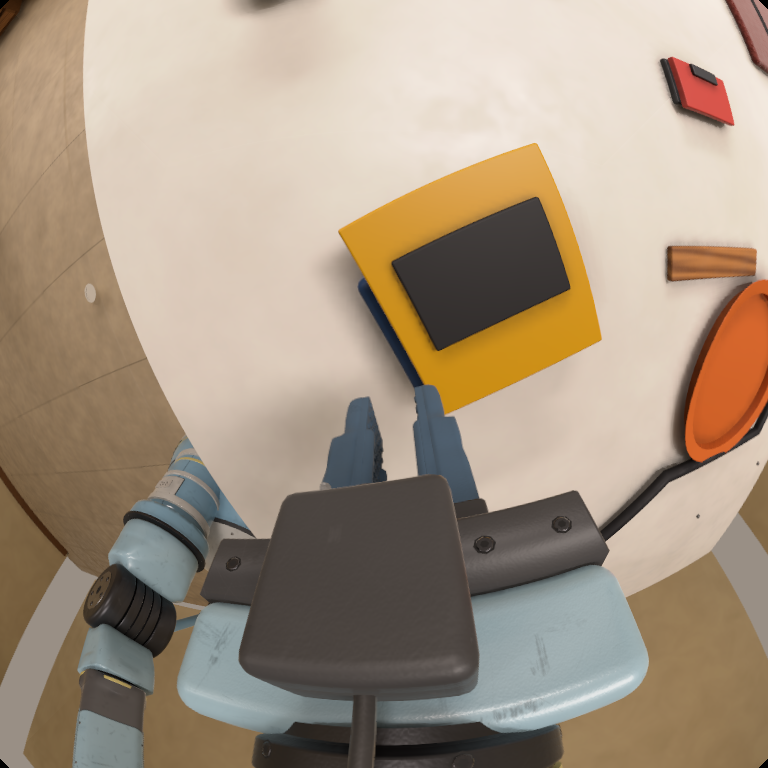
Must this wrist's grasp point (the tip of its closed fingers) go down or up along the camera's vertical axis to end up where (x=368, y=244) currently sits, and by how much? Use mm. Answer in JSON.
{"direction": "up", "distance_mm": 105}

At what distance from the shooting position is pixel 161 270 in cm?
26.1

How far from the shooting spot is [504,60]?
16.7cm

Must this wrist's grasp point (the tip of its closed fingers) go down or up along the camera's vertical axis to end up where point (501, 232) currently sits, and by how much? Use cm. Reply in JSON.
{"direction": "up", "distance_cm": 11.2}

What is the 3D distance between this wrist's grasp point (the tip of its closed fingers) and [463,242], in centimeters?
11.7

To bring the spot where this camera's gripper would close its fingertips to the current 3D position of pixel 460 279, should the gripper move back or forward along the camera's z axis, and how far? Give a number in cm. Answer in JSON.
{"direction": "forward", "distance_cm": 4.0}

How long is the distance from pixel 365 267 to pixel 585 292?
6.40 inches

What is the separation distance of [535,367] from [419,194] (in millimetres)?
152

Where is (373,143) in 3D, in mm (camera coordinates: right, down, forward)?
(-9, -197, 214)

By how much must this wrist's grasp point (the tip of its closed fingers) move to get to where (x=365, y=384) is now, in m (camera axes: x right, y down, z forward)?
(-0.025, -0.015, 0.160)

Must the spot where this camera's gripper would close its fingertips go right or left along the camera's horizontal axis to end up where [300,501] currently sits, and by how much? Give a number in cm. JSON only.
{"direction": "left", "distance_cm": 2.2}

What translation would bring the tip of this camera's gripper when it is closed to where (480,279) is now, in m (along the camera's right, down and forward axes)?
(0.056, -0.084, 0.040)

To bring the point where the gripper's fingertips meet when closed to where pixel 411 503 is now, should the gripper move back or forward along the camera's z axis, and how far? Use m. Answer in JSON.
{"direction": "back", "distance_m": 0.108}

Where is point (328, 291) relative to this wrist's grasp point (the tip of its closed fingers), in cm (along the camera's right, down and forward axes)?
(-5.6, -9.7, 11.8)

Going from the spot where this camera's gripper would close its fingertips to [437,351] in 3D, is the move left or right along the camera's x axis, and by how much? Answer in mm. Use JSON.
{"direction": "right", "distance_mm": 32}

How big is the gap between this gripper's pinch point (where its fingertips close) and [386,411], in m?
0.175

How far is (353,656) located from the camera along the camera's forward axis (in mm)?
28

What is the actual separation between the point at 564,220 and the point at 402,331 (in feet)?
0.465

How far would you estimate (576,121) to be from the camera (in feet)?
0.617

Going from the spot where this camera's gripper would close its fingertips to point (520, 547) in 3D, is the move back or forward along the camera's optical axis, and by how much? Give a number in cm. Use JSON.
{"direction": "back", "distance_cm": 10.0}
